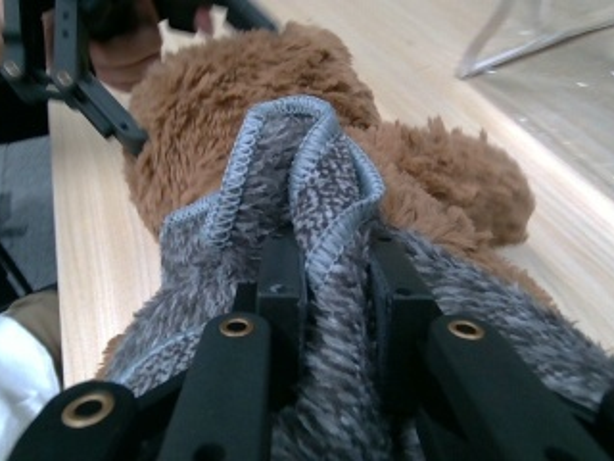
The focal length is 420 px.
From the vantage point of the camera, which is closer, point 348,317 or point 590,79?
point 348,317

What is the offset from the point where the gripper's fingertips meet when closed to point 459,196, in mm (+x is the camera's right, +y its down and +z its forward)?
(61, -21, 65)

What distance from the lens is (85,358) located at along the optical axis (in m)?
0.227

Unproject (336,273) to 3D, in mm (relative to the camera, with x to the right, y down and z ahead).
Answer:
(6, 9, 87)

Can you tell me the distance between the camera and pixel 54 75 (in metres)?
0.179

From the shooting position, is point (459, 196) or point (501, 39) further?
point (501, 39)

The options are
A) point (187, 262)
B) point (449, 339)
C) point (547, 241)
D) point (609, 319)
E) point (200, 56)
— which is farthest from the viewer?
point (547, 241)

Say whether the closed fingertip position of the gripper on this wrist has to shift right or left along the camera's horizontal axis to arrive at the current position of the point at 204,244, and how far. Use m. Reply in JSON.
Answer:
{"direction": "left", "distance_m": 0.030}

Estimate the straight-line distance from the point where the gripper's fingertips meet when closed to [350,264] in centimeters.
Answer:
2.5

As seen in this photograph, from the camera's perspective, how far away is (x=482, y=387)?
5.6 centimetres

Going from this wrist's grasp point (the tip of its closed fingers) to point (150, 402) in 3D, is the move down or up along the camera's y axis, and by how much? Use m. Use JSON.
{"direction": "down", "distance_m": 0.019}

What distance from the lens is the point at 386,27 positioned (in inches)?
16.75

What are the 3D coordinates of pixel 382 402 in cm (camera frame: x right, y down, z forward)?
(1.4, 3.2, 7.8)

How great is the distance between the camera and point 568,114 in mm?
313

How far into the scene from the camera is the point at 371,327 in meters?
0.084

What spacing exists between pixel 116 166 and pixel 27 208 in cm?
124.8

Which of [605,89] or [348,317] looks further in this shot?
[605,89]

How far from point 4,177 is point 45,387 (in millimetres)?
1482

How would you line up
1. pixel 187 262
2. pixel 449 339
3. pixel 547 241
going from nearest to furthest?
pixel 449 339
pixel 187 262
pixel 547 241

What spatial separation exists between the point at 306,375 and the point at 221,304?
27 mm

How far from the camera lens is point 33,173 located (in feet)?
4.680

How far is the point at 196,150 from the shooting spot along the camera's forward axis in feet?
0.548

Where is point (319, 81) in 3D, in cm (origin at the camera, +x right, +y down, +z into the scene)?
(0.5, -6.0, 17.0)

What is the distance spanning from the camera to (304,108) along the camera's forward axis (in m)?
0.118

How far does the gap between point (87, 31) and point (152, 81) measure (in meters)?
0.052

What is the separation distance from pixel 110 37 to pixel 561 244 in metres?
0.277

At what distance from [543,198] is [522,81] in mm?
129
